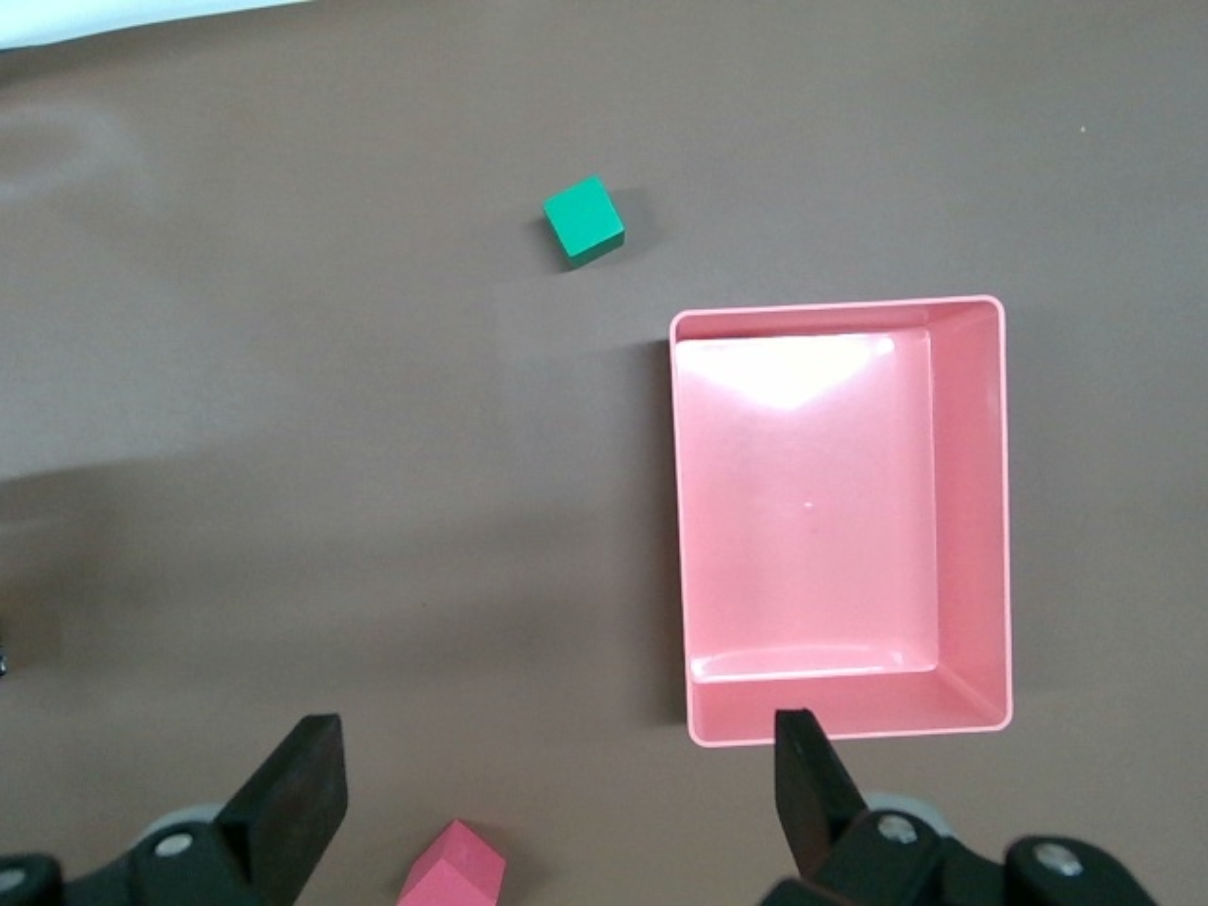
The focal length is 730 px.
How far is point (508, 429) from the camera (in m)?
0.63
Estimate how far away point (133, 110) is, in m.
0.61
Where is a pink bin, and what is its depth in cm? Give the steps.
Pixel: (840, 429)
Edges: (681, 529), (1007, 513)
Apparent span = sqrt((1007 - 681)^2 + (529 - 513)^2) = 326 px
Real span: about 25.2 cm
Depth = focal length * real span / apparent span = 730 * 25.2 / 326 = 56.4 cm
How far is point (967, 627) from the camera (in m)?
0.59
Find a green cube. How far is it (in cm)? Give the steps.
Pixel: (586, 221)
Edges: (569, 187), (602, 253)
Apparent span = sqrt((602 - 569)^2 + (253 - 187)^2) = 74 px
Real span: about 5.6 cm
Depth = focal length * real span / apparent span = 730 * 5.6 / 74 = 55.2 cm
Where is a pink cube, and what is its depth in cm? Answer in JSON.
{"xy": [459, 869], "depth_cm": 59.7}
